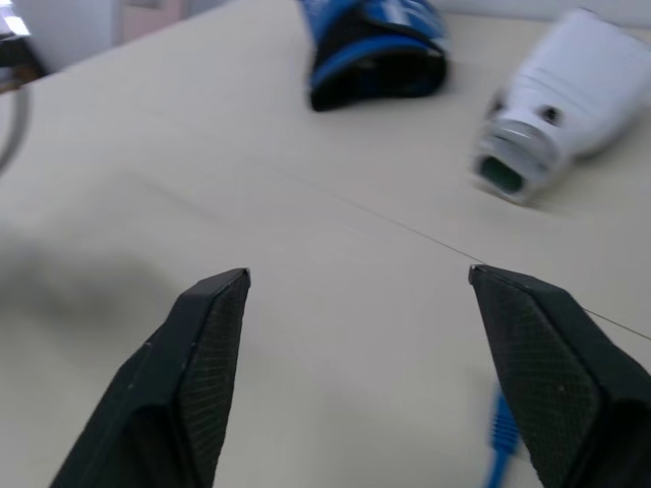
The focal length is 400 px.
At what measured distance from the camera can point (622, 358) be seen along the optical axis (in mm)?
61

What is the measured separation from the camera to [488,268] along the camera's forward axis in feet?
0.319

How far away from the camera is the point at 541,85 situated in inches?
9.74

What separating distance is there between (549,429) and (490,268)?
39 millimetres

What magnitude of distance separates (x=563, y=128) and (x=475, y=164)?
5.5cm

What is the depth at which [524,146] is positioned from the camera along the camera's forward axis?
242 mm

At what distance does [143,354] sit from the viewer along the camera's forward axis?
0.210 feet

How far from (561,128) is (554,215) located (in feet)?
0.177

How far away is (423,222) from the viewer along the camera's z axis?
10.32 inches

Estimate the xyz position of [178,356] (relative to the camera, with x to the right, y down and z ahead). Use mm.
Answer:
(-22, 18, 63)

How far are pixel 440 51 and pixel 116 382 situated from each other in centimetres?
38.3

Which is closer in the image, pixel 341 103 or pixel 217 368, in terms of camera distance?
pixel 217 368

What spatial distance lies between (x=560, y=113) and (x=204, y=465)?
0.904 ft

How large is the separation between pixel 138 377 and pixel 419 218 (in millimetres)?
228

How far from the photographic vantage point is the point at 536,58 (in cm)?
26.4

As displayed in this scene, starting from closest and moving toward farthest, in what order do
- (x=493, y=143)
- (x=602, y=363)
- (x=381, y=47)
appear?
(x=602, y=363), (x=493, y=143), (x=381, y=47)

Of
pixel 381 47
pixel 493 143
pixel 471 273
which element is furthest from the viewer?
pixel 381 47

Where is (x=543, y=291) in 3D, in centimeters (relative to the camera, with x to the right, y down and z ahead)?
(4.3, 0.9, 7.6)

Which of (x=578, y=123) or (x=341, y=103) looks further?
(x=341, y=103)

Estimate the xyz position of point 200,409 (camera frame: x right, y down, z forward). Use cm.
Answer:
(-1.9, 2.7, 6.5)

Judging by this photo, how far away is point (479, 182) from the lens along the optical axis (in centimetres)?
27.9

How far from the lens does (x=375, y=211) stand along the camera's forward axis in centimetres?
27.6
